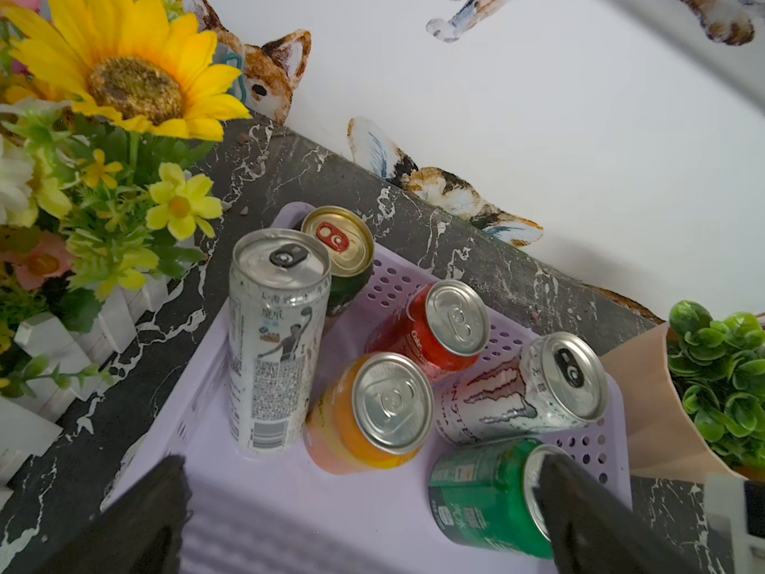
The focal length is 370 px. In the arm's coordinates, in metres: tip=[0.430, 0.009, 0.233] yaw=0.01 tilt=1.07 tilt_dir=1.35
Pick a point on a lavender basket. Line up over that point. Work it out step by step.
Lavender basket: pixel (309, 527)
Spot straight below the gripper: (256, 497)
Offset right in the picture ≈ 0.040 m
Offset up in the picture ≈ -0.016 m
Picture right, in the arm's axes = (cos(yaw), sin(yaw)) = (cos(0.01), sin(0.01)) = (1.000, 0.010)
Picture up, in the arm's axes = (-sin(yaw), cos(yaw)) = (-0.010, 1.000)
Move = offset right × picture right + offset up × picture up = 0.040 × (1.000, 0.010) + (-0.016) × (-0.010, 1.000) = (0.040, -0.016) m
Target = tip + move = (0.430, 0.009) + (0.040, -0.016) = (0.470, -0.007) m
Length of the move = √(0.040² + (-0.016)²) = 0.043 m
Lined up already (within 0.02 m)? 0.043 ≥ 0.02, so no
